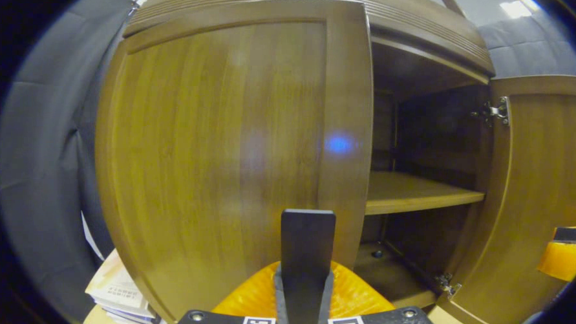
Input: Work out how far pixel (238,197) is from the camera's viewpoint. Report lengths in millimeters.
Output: 175 millimeters
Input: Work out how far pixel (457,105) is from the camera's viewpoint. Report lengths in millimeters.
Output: 302 millimeters
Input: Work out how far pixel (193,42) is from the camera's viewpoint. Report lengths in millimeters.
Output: 165 millimeters
